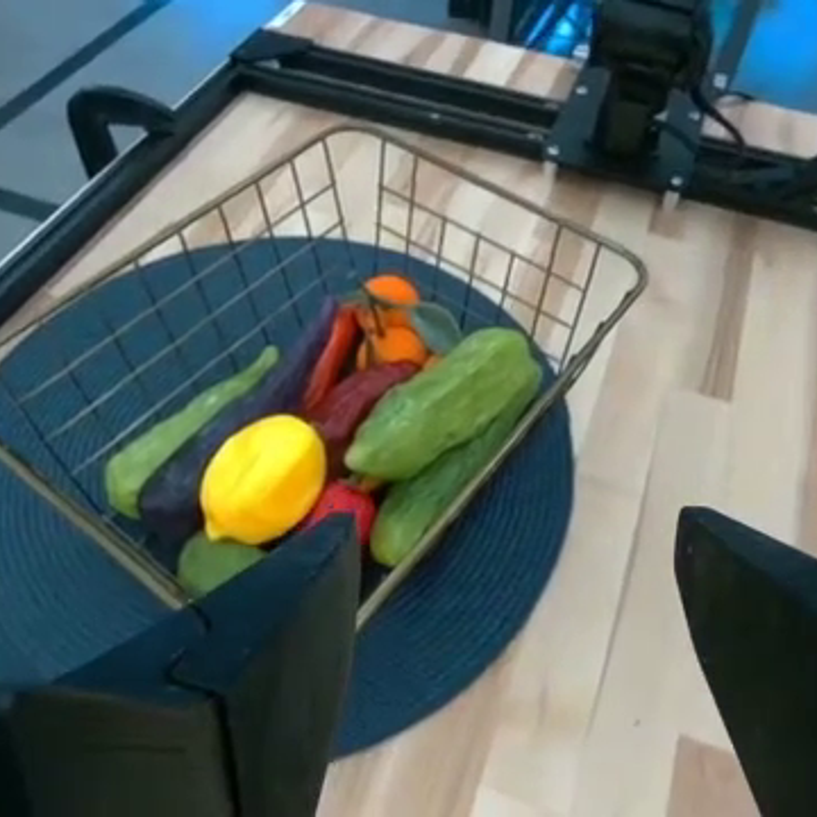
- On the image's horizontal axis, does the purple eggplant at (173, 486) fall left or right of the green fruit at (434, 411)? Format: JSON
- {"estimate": "left"}
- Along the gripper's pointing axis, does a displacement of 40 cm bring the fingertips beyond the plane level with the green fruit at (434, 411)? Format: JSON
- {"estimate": true}
